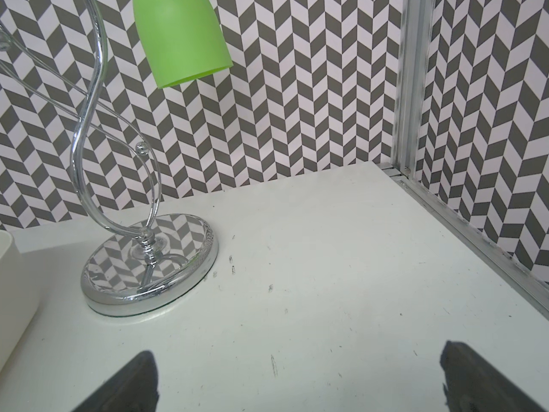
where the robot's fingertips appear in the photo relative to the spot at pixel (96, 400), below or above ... above
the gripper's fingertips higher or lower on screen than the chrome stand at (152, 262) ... lower
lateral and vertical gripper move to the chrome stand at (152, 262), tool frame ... 0.139 m left and 0.119 m down
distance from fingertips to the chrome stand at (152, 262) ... 0.262 m
